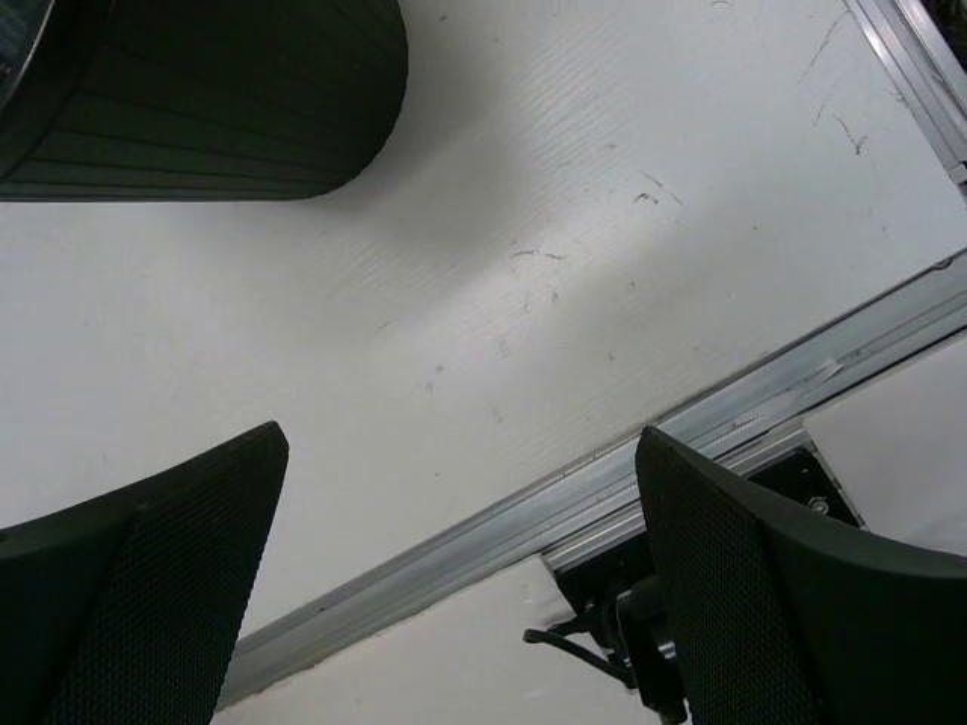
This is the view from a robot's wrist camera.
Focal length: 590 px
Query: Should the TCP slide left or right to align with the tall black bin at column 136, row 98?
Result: left
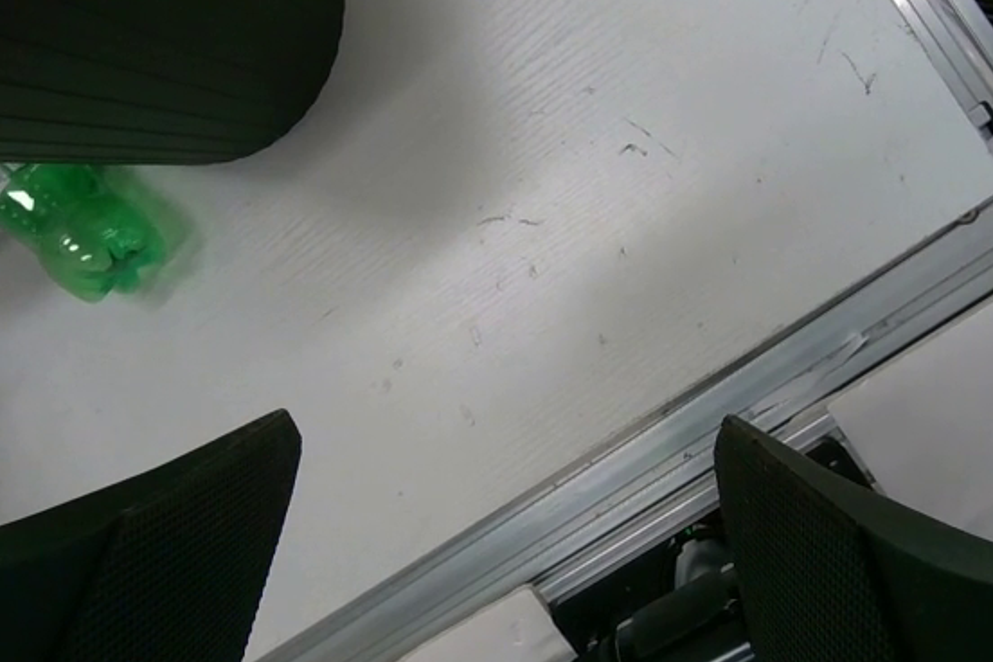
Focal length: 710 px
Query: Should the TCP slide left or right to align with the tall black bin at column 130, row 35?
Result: left
